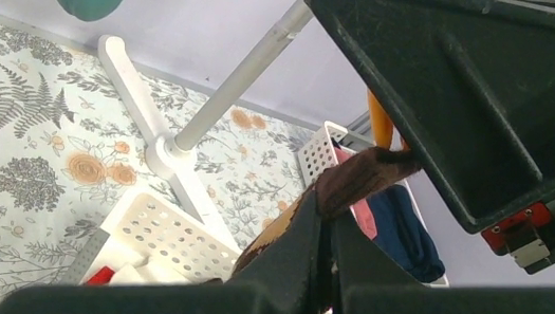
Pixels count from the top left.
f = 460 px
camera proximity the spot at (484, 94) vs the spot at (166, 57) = spot at (484, 94)
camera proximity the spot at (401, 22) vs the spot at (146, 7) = spot at (401, 22)
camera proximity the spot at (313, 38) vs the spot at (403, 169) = spot at (403, 169)
